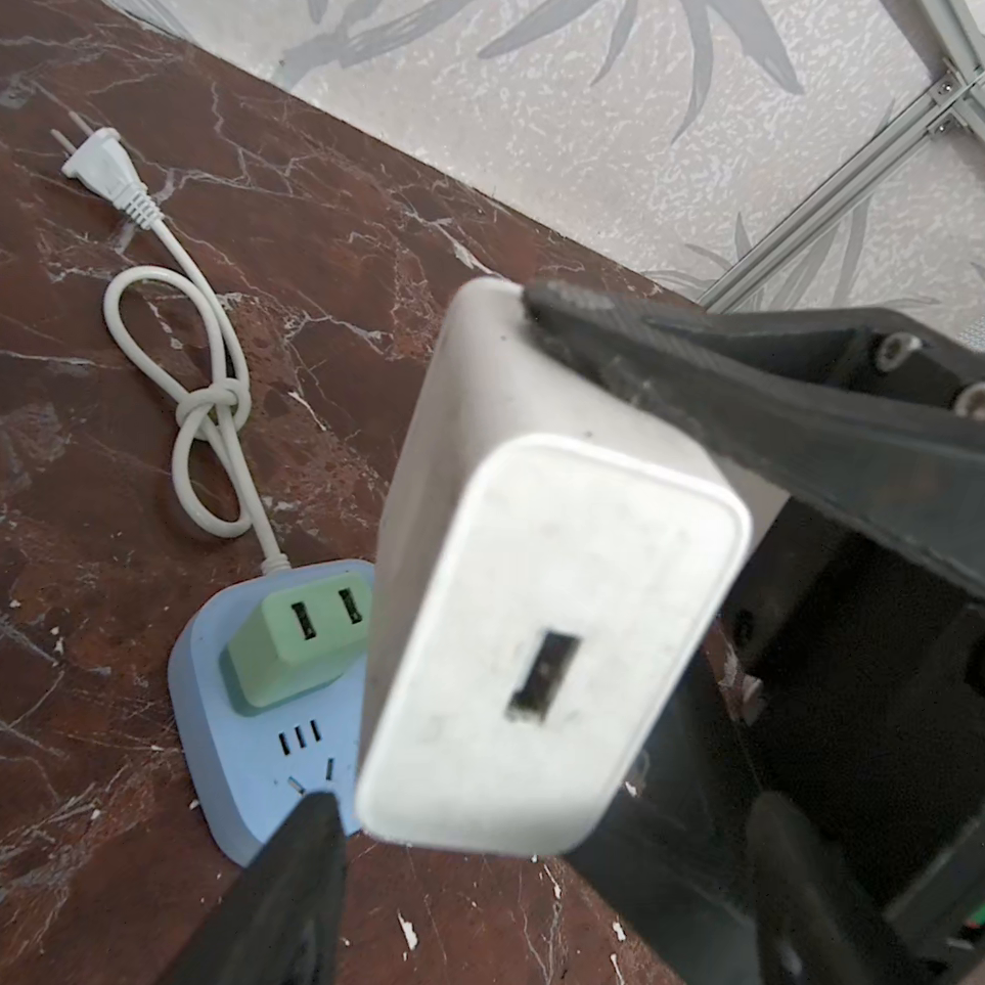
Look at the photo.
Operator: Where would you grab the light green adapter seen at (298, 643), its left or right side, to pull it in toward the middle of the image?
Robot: right
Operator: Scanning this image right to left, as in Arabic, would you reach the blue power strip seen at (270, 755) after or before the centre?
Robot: after
